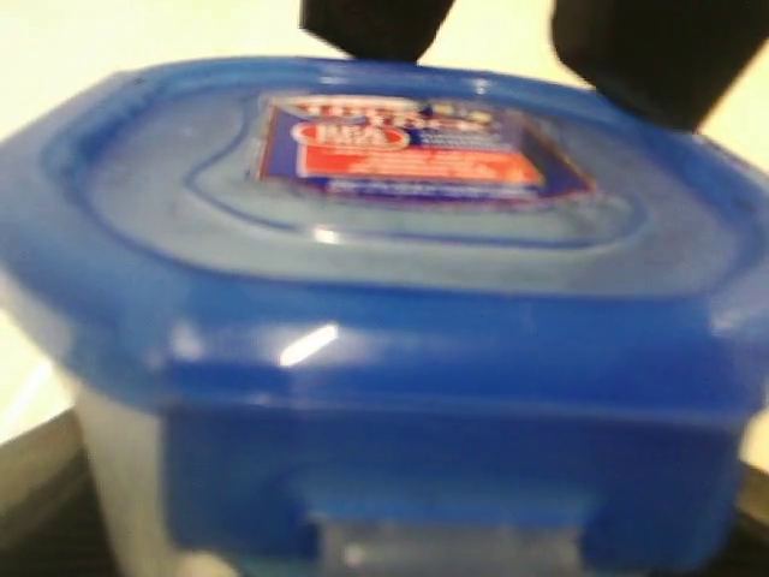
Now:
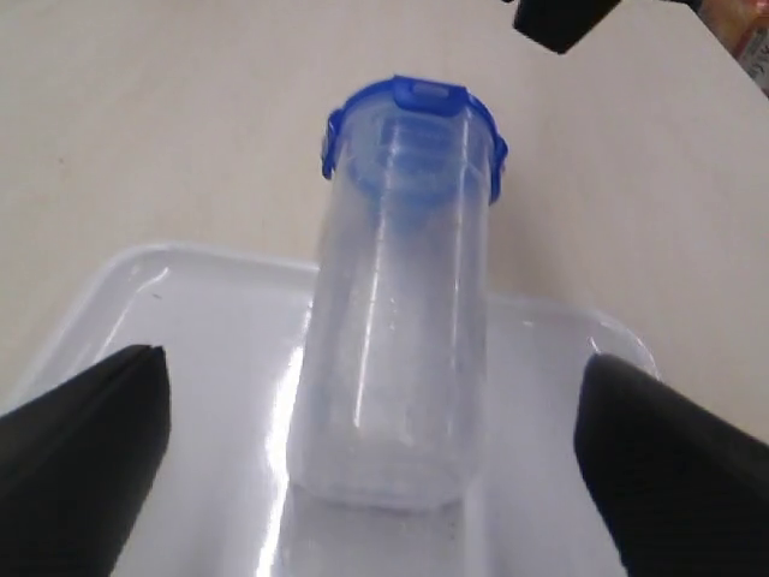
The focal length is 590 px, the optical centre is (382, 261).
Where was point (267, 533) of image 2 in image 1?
out of view
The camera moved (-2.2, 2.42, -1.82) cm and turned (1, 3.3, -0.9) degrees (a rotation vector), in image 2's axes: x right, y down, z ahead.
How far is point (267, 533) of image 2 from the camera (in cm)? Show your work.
In image 1: out of view, so can't triangulate
Depth by eye: about 20.4 cm
